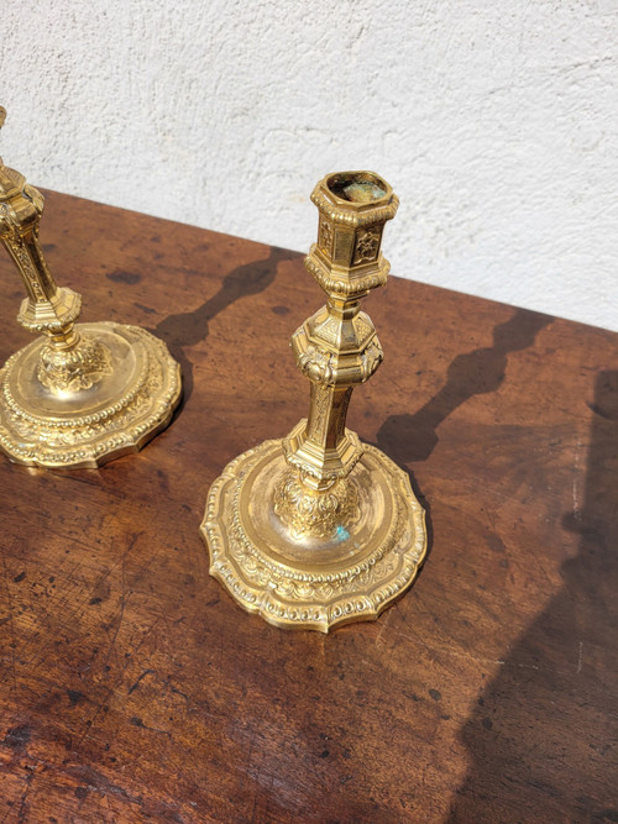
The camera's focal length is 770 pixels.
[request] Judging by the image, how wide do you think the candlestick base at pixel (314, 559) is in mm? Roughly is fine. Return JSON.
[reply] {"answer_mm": 132}
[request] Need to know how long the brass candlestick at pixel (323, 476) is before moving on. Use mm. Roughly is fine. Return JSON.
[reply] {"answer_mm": 262}
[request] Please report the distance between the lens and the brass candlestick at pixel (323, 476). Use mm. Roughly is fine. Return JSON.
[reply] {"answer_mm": 419}
